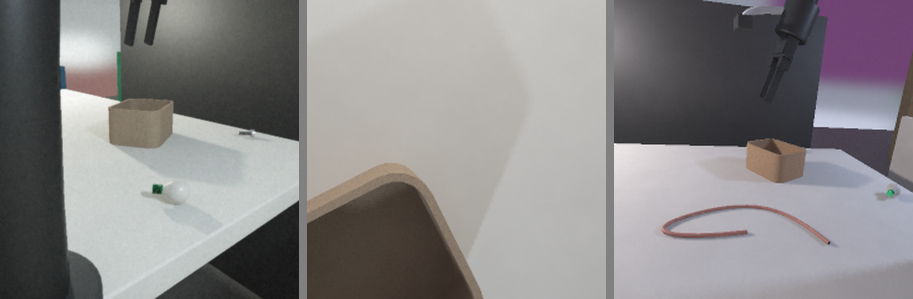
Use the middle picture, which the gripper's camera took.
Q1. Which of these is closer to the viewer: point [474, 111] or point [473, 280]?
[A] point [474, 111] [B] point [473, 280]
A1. [B]

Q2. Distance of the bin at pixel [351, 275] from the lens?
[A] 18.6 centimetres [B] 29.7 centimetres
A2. [B]

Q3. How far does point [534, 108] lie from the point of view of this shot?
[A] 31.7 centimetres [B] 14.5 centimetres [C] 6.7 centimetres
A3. [A]

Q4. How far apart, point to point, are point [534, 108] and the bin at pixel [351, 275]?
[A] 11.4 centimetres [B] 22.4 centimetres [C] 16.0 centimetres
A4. [C]

